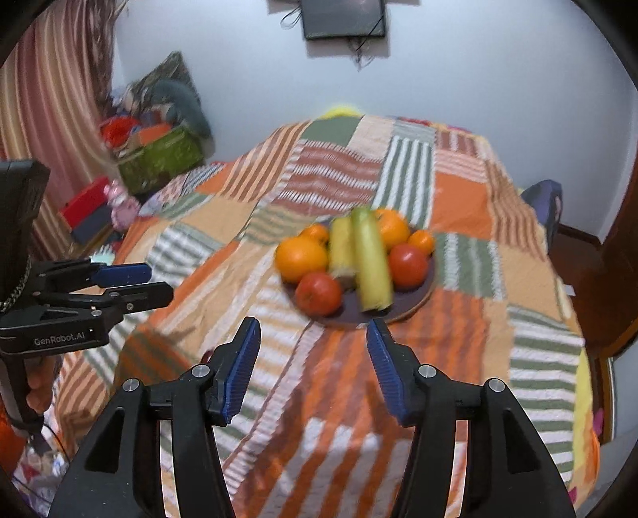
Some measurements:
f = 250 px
In this photo, of the striped patchwork cloth and the small orange near (300,256), the more distant one is the small orange.
The breadth of the taller long fruit near (373,272) is about 1.2 inches.
From the striped patchwork cloth near (313,443) to the small orange near (300,256) it is 7.3 inches.
The taller long fruit near (373,272) appears at a camera distance of 9.3 inches.
